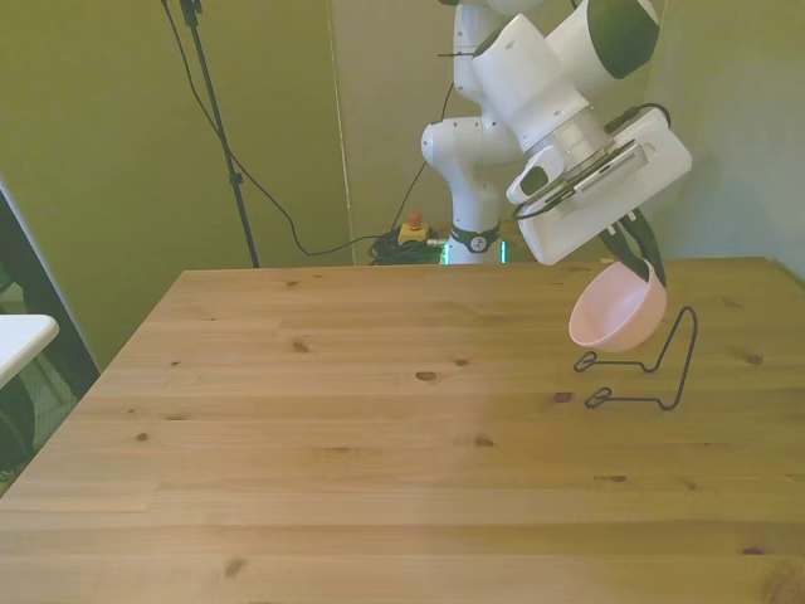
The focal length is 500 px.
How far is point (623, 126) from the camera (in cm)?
56.1
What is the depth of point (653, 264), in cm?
57.6
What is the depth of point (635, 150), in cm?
55.2
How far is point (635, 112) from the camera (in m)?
0.555
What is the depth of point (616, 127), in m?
0.560
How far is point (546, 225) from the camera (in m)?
0.573
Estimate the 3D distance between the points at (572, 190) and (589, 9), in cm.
19.7
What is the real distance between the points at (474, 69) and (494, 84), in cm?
3.7
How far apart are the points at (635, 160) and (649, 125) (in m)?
0.038
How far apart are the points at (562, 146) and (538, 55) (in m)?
0.096
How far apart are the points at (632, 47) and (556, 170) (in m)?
0.153
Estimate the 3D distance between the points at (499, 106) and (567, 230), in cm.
15.9
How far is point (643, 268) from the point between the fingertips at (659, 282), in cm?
3.2
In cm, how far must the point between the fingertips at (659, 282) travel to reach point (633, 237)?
6.6
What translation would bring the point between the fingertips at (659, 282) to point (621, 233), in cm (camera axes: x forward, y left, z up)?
-1.6, 5.2, 5.6
